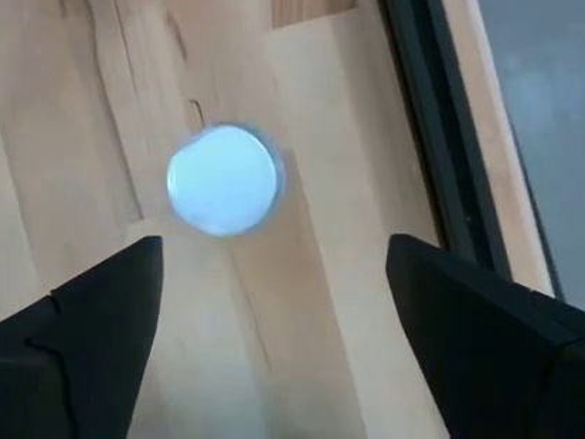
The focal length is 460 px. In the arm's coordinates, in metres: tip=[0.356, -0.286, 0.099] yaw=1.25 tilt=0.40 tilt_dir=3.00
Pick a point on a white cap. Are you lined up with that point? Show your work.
White cap: pixel (227, 172)
Spot straight below the gripper: (283, 227)
Error right in the image: about -0.014 m
Error up in the image: about 0.021 m
Image right, in the arm's axes = (cos(yaw), sin(yaw)) = (cos(1.25), sin(1.25)) = (0.315, 0.949)
Image up, in the arm's axes = (-sin(yaw), cos(yaw)) = (-0.949, 0.315)
Move = error right * image right + error up * image up = -0.014 * (0.315, 0.949) + 0.021 * (-0.949, 0.315) = (-0.024, -0.007) m
Goal = tip + move = (0.356, -0.286) + (-0.024, -0.007) = (0.332, -0.293) m
Length of the move = sqrt((-0.024)^2 + (-0.007)^2) = 0.025 m
Lined up (within 0.02 m)? 0.025 >= 0.02, so no
